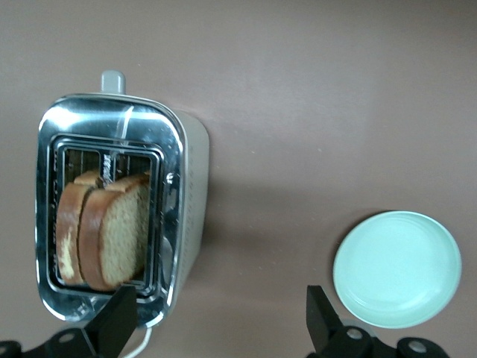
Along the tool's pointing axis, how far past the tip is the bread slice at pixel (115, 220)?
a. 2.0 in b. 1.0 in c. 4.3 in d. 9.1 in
c.
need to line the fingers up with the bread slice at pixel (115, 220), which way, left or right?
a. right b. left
b.
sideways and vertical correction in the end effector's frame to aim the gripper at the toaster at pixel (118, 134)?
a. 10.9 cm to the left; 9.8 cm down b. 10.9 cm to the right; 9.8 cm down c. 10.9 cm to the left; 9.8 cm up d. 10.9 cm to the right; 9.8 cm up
c.
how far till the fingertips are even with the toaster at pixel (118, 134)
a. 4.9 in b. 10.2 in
a.
